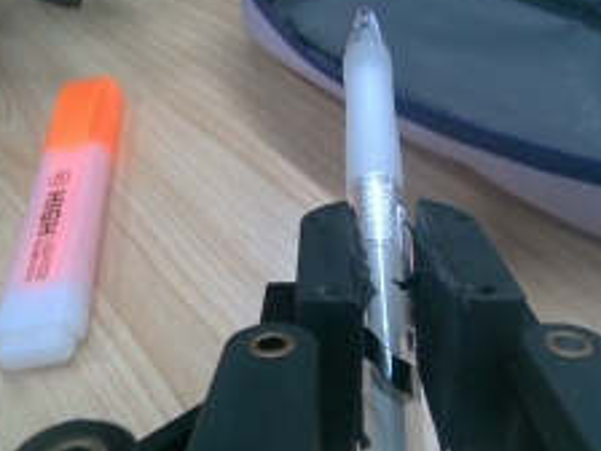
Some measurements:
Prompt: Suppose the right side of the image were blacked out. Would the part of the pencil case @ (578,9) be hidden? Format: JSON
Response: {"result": "yes"}

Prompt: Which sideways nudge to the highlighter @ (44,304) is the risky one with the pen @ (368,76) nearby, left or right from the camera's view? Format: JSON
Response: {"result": "right"}

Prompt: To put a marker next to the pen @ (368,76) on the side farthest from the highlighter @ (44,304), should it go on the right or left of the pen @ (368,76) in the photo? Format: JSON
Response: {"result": "right"}

